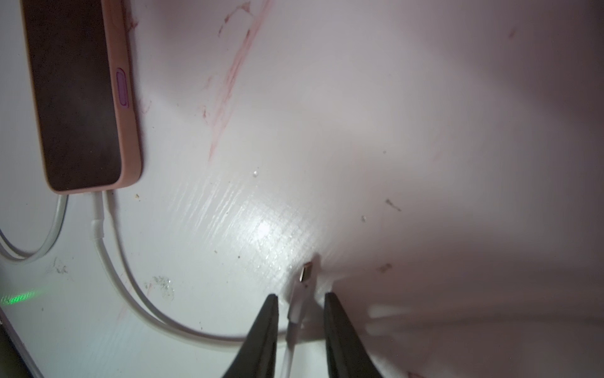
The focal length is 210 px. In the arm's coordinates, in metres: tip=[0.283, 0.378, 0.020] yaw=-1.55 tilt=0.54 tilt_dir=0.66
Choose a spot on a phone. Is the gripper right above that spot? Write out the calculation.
Phone: pixel (74, 30)
Going straight down, the gripper lands at: (302, 301)
Error right in the image ~ -0.137 m
Error up in the image ~ 0.133 m
Image right, in the arm's axes = (cos(yaw), sin(yaw)) = (cos(-1.55), sin(-1.55)) = (0.021, -1.000)
Image up, in the arm's axes = (-sin(yaw), cos(yaw)) = (1.000, 0.021)
Move = error right * image right + error up * image up = -0.137 * (0.021, -1.000) + 0.133 * (1.000, 0.021) = (0.130, 0.140) m
New position = tip + move = (0.283, 0.378) + (0.130, 0.140) = (0.413, 0.518) m
Length of the move = sqrt(0.130**2 + 0.140**2) = 0.191 m
Lined up (within 0.02 m)? 0.191 >= 0.02, so no
